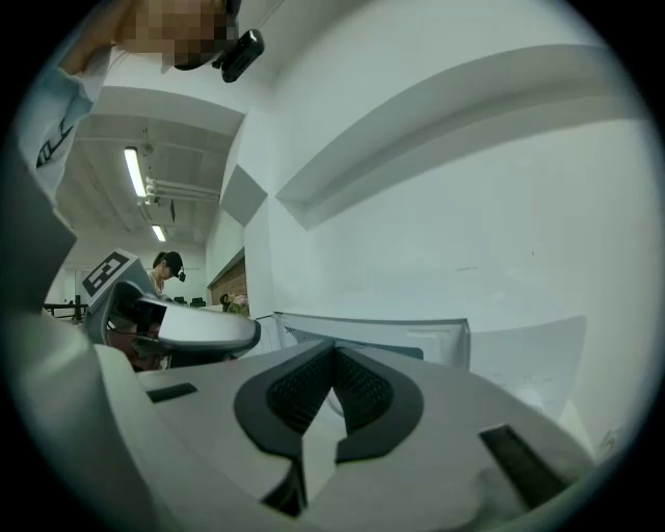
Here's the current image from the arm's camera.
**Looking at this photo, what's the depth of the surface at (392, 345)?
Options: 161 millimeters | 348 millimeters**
161 millimeters

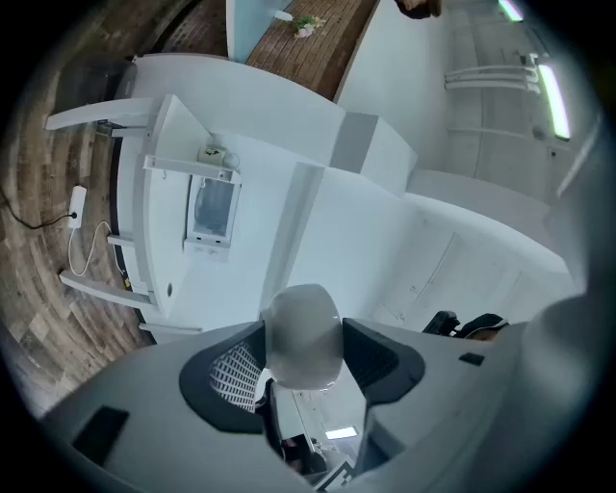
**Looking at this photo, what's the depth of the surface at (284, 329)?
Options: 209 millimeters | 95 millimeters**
95 millimeters

